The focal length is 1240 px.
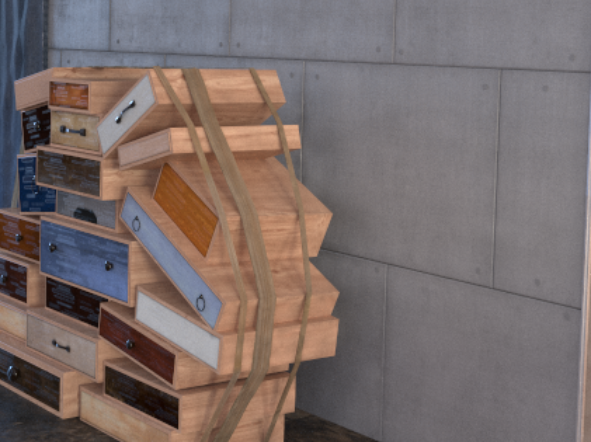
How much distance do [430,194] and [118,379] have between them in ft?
4.16

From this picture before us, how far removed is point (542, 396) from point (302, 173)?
1.34 m

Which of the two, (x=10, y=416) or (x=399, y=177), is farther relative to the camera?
(x=10, y=416)

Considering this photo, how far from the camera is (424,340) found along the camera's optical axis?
13.9 feet

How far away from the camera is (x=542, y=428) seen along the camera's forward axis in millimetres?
3836

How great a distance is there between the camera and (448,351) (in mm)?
4138

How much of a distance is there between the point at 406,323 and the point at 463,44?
98 centimetres

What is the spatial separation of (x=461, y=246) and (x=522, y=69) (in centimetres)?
63

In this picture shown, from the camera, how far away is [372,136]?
14.3ft

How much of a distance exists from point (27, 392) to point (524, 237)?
2.09 meters

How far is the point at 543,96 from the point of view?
3.73 m

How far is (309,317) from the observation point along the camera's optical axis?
4.13m

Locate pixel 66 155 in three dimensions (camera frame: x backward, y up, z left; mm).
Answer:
(-4534, 242, 835)

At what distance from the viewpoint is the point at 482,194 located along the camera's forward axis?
156 inches

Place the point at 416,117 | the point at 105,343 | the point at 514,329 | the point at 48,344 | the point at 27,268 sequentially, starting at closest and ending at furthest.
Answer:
the point at 514,329
the point at 416,117
the point at 105,343
the point at 48,344
the point at 27,268

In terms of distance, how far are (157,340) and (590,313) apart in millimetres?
1414

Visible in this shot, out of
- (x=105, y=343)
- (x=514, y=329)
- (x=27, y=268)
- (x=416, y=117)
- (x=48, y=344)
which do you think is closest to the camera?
(x=514, y=329)

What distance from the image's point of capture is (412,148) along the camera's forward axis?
4208 mm

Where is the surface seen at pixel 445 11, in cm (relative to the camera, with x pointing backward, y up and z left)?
(-403, 69, -49)

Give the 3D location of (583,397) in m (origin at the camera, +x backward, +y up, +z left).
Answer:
(-3.70, -0.52, -0.85)

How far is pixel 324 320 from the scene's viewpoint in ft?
13.5

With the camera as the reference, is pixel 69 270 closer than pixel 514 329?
No

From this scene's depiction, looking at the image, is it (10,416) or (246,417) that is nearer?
(246,417)
